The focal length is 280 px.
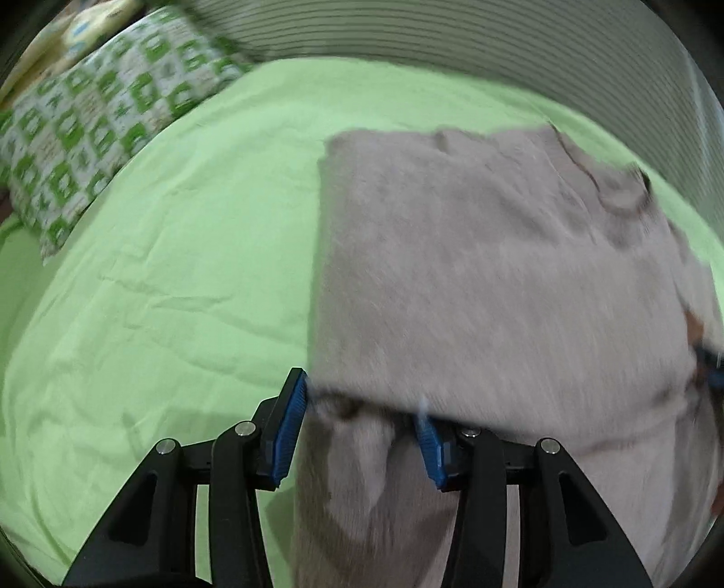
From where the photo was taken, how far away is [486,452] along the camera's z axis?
65mm

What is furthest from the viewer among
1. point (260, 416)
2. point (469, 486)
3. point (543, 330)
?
point (543, 330)

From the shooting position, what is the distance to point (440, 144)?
0.17 metres

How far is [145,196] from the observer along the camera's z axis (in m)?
0.17

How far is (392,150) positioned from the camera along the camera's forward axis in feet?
0.54

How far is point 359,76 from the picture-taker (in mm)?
214

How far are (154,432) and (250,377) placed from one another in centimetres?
6.6

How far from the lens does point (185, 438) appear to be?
4.36 inches

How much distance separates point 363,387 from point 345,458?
30 millimetres

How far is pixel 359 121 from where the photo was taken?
188 millimetres

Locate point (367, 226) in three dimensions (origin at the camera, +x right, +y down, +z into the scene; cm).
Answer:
(0.6, -4.0, 13.5)

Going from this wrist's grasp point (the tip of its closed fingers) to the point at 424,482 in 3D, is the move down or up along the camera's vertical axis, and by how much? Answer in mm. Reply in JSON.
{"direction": "down", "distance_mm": 36}

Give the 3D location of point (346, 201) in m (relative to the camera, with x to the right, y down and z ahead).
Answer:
(-0.005, -0.059, 0.147)

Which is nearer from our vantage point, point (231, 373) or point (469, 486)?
point (469, 486)

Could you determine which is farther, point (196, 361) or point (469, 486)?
point (196, 361)

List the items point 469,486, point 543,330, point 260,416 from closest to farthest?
point 469,486 < point 260,416 < point 543,330

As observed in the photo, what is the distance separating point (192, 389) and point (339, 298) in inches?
3.48

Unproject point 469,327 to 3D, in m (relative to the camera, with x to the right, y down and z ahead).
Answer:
(0.046, 0.008, 0.108)

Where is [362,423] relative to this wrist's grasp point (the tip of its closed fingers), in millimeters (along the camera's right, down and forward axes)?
(3, 9, -29)

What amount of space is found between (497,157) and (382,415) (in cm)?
18.7

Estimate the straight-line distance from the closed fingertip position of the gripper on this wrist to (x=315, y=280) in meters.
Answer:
0.05

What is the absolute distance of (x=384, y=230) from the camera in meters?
0.13

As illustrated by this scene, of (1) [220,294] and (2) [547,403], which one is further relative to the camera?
(1) [220,294]

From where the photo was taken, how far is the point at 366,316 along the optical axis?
0.372 ft

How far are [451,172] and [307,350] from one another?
13.4 centimetres

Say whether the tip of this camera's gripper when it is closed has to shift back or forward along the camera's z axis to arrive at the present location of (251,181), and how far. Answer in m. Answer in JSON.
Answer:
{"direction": "forward", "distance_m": 0.038}

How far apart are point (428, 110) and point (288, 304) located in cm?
20.1
